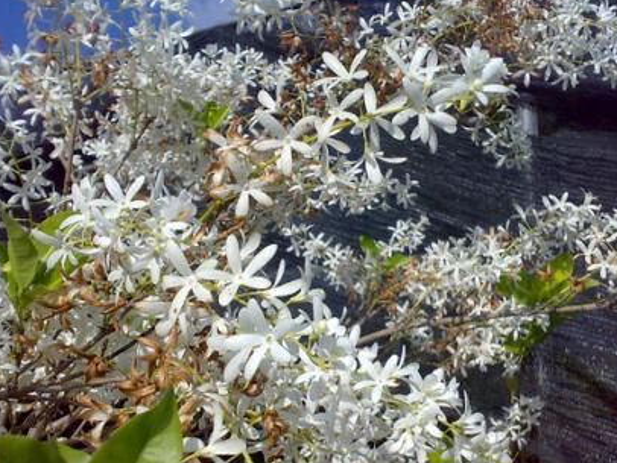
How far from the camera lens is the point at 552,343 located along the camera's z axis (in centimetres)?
251

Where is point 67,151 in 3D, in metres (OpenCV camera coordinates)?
(-0.30, -0.10, 1.33)

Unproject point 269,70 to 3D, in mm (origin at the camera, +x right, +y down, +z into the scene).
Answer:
(-59, -244, 1596)

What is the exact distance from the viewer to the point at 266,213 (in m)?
1.21

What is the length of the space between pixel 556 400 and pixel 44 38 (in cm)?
160

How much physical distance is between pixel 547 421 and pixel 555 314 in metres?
0.68

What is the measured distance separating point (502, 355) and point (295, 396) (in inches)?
54.2

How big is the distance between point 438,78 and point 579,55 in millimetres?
976

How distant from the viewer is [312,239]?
2.26 metres

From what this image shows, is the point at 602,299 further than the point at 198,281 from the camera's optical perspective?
Yes

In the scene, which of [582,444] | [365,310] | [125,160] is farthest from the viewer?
[582,444]

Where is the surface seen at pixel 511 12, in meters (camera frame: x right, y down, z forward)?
(0.30, -0.33, 1.58)

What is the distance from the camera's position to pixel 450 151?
2.75 m

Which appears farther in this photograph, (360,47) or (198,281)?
(360,47)

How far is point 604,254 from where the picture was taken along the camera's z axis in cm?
192

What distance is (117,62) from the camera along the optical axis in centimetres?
138

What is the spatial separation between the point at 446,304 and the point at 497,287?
138 millimetres

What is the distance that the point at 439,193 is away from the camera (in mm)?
2729

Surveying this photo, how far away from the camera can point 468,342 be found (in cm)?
198

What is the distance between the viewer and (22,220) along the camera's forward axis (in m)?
1.51

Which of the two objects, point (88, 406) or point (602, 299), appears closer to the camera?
point (88, 406)

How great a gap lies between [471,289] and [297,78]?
65 cm

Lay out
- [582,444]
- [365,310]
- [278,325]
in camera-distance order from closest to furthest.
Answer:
[278,325] < [365,310] < [582,444]
